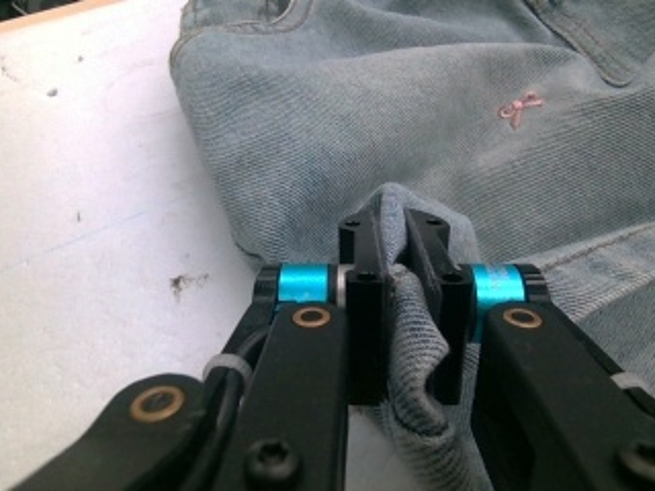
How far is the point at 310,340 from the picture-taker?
0.224ft

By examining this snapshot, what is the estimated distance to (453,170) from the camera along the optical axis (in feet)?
0.509

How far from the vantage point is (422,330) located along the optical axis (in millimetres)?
84

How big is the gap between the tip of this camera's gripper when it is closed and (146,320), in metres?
0.082

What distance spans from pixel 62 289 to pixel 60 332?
1.8cm

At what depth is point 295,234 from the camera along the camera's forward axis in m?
0.131

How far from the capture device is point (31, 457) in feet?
0.401

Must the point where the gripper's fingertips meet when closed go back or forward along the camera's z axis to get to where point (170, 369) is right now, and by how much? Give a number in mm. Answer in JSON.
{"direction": "forward", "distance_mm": 21}

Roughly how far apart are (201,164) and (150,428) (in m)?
0.150

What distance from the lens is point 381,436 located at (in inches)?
4.52

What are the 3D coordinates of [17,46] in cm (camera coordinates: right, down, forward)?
(-18.6, -12.0, 27.5)

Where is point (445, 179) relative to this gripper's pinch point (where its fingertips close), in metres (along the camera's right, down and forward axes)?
(0.025, -0.030, 0.040)

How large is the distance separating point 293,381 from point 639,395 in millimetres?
48

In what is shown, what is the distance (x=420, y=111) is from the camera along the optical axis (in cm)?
15.6

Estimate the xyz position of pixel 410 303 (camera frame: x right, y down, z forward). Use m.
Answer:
(0.017, 0.012, 0.088)

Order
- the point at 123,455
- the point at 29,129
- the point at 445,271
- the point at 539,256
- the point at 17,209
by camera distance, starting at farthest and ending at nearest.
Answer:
the point at 29,129 > the point at 17,209 > the point at 539,256 > the point at 445,271 > the point at 123,455

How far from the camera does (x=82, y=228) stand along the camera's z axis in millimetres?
174

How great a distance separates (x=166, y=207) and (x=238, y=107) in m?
0.054

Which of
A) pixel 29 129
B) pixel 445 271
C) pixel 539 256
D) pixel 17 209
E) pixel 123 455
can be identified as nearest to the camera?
pixel 123 455

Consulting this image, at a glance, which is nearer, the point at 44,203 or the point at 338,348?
the point at 338,348

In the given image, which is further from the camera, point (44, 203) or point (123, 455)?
point (44, 203)

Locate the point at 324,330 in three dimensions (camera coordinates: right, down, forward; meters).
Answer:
(0.000, 0.013, 0.071)

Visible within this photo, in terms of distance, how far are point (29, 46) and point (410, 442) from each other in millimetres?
313

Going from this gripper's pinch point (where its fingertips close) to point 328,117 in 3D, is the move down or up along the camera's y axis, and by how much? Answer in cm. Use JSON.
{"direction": "up", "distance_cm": 4.8}

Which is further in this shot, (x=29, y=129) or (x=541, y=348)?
(x=29, y=129)

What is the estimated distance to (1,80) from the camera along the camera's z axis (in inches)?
9.84
